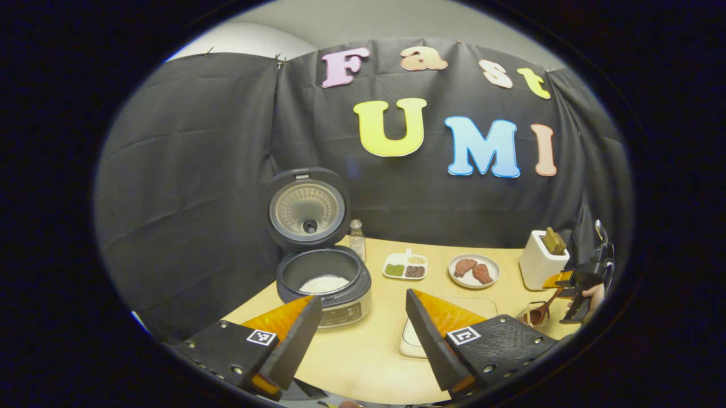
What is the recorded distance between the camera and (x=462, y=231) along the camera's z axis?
82.7cm

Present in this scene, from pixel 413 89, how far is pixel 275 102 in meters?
0.853

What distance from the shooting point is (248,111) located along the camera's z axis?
0.767m

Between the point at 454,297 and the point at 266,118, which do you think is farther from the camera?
the point at 266,118

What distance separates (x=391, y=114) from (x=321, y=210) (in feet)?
2.086

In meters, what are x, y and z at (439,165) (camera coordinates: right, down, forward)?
(0.354, -0.236, 0.776)

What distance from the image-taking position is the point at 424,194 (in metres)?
0.840

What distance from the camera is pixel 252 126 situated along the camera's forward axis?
0.816 m

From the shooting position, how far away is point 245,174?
2.740 feet

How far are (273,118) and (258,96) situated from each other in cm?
21.9

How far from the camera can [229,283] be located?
28.95 inches

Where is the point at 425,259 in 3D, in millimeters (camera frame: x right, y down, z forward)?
(263, 243, 720)

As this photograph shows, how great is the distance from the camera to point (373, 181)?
897 millimetres

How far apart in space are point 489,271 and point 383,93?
1052 millimetres

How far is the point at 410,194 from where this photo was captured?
2.825 ft

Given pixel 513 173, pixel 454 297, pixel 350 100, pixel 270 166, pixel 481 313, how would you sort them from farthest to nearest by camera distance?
pixel 270 166, pixel 350 100, pixel 513 173, pixel 454 297, pixel 481 313

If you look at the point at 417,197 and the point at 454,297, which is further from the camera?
the point at 417,197

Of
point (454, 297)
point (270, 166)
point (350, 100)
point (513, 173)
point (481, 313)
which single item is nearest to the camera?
point (481, 313)

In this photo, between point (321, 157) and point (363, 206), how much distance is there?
38.2cm

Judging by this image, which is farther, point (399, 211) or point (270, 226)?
point (399, 211)

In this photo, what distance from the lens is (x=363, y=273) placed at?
1.444 feet

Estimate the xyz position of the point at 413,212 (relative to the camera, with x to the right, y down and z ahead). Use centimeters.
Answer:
(24.7, 1.6, 88.3)

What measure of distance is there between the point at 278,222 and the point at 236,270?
65.3cm
